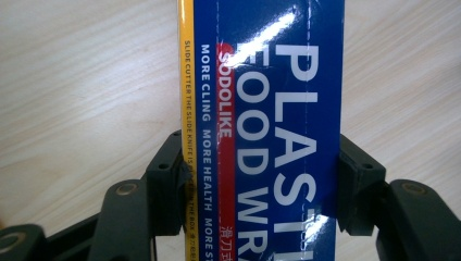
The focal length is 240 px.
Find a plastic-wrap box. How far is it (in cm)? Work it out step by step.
Pixel: (261, 46)
Opposite edges: (183, 130), (338, 130)
Apparent size = 338 - 183 = 155 px
Real size ≈ 5.3 cm
Depth = focal length * real size / apparent size = 240 * 5.3 / 155 = 8.2 cm
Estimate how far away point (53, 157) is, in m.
0.162
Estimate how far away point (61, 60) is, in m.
0.154
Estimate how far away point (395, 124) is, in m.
0.214
